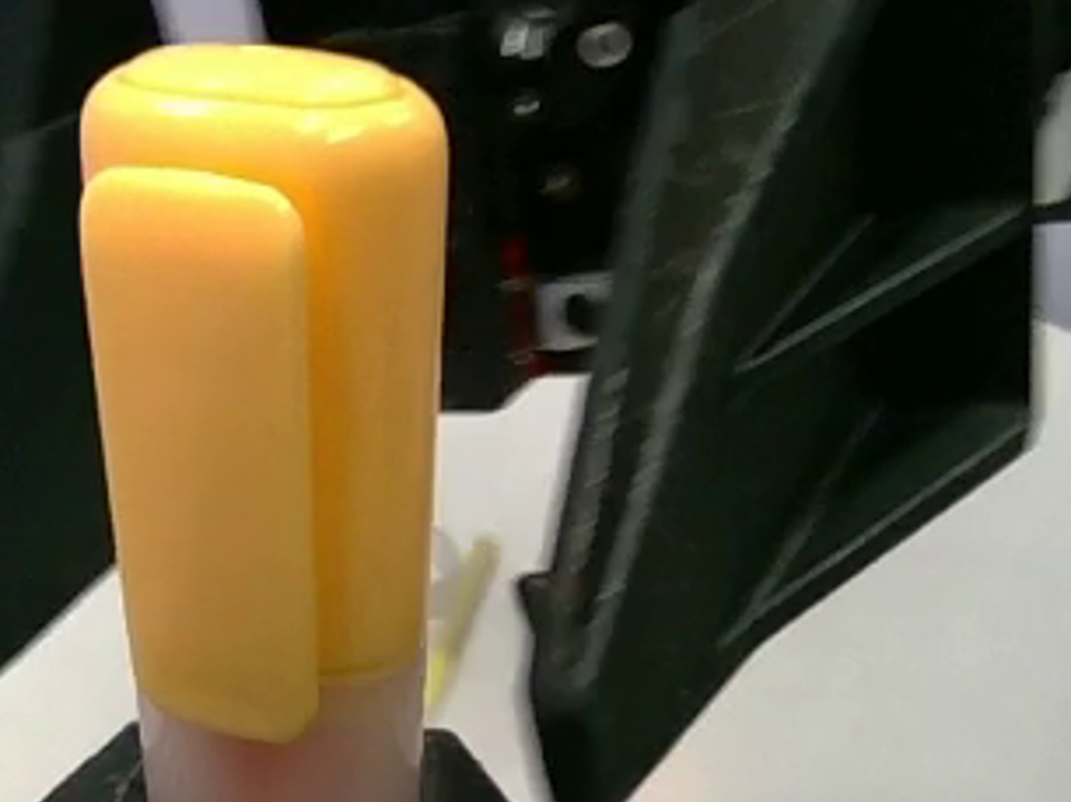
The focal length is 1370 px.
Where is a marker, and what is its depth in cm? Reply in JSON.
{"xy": [264, 208], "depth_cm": 8.0}
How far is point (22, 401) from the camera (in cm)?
14.1
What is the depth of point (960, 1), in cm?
12.2
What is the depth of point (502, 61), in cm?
15.7
